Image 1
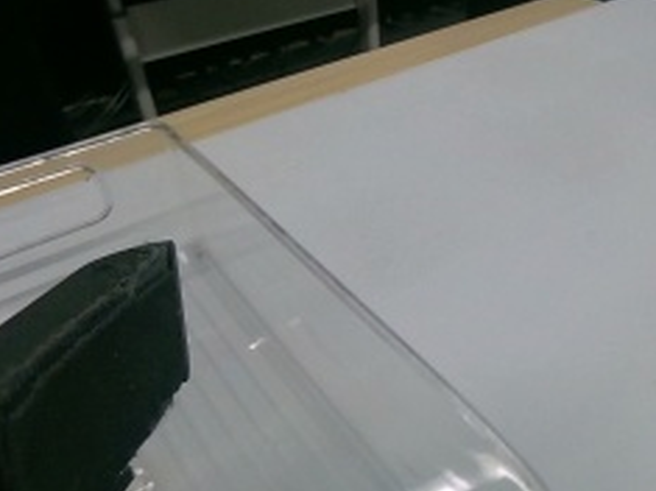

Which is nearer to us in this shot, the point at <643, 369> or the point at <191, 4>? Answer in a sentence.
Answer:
For the point at <643, 369> versus the point at <191, 4>, closer to the camera is the point at <643, 369>.
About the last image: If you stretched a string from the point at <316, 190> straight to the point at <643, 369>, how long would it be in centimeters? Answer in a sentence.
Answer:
The distance from the point at <316, 190> to the point at <643, 369> is 21.4 centimetres.
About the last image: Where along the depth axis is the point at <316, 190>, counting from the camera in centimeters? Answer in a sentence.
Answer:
Seen from the camera, the point at <316, 190> lies at a depth of 38.2 centimetres.
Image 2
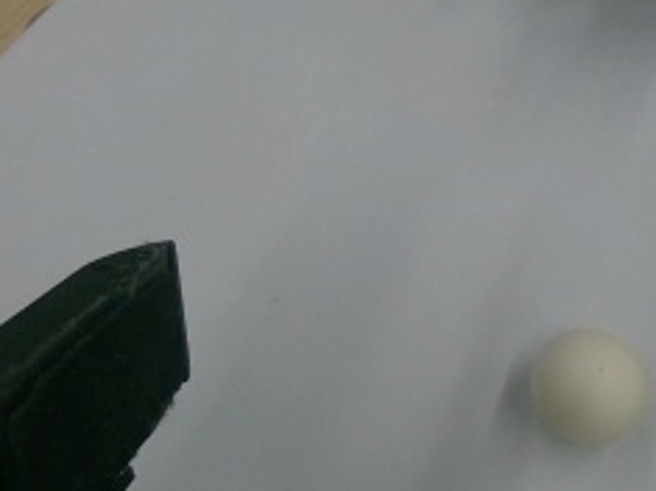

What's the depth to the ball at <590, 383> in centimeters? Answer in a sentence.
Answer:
Relative to the camera, the ball at <590, 383> sits at a depth of 19.1 centimetres.
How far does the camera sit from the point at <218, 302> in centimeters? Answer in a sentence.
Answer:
In this image, the depth of the point at <218, 302> is roughly 27.6 centimetres.
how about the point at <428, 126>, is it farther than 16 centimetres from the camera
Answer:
yes
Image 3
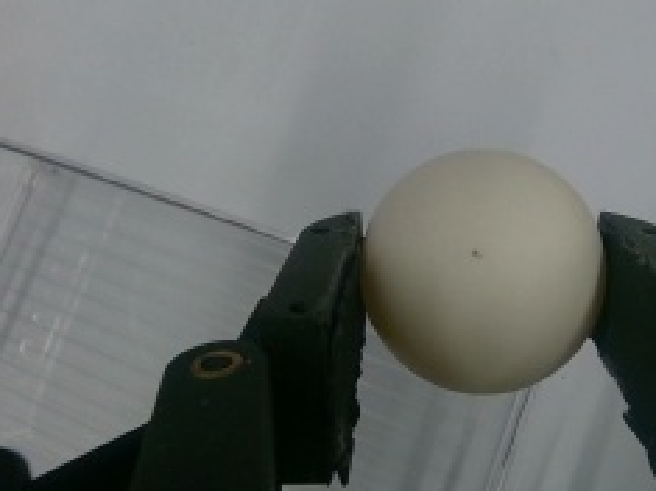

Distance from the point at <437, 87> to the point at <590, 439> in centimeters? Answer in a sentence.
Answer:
The 3D distance between the point at <590, 439> and the point at <437, 87> comes to 15.4 centimetres.
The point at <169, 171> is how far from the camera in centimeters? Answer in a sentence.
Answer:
Seen from the camera, the point at <169, 171> lies at a depth of 28.9 centimetres.
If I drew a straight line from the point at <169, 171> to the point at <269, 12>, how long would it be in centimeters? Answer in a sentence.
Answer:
The real-world distance between the point at <169, 171> and the point at <269, 12> is approximately 8.7 centimetres.
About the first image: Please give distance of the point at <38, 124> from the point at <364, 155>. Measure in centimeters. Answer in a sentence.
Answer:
As the crow flies, the point at <38, 124> to the point at <364, 155> is 119.8 centimetres.
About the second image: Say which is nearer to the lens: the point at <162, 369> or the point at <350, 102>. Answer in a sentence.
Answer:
Depth-wise, of the point at <162, 369> and the point at <350, 102>, the nearer is the point at <162, 369>.
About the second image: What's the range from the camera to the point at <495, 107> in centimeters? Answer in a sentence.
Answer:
The point at <495, 107> sits 29.8 centimetres from the camera.
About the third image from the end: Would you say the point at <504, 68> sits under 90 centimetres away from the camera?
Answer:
yes
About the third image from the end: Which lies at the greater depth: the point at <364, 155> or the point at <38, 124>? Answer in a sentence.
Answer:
Seen from the camera, of the point at <364, 155> and the point at <38, 124> the further one is the point at <38, 124>.
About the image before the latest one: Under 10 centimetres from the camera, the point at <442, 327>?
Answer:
no
